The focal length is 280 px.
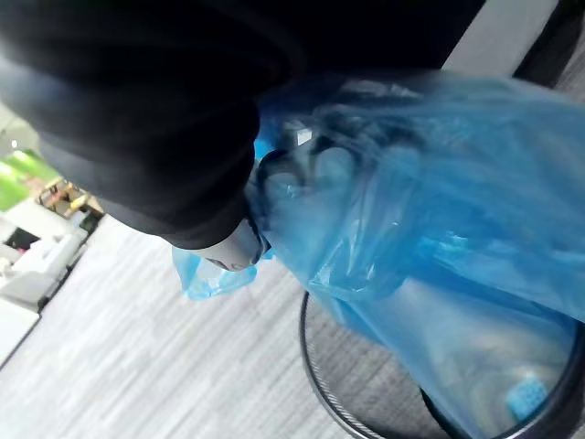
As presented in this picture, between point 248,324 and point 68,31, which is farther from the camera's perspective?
point 248,324

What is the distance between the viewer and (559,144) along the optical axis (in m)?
0.15

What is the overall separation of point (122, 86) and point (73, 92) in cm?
1.6

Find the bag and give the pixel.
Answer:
(384, 209)

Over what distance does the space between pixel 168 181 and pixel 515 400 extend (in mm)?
237

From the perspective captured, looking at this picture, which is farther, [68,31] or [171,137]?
[171,137]

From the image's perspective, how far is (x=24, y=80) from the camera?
3.68 inches

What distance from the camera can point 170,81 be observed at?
0.11 m

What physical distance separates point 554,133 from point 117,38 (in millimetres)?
223

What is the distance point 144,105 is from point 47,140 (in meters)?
0.05

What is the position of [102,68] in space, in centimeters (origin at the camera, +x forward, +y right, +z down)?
(9.3, -6.2, -5.5)

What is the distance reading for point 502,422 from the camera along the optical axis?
167 millimetres

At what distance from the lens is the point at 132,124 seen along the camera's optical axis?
0.11 m

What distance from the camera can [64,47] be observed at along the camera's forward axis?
0.282 feet

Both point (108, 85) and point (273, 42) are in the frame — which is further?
point (273, 42)

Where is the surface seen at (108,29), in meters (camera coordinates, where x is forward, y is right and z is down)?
(0.088, -0.057, -0.064)

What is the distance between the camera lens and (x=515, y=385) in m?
0.17

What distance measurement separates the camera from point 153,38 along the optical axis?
0.10 meters
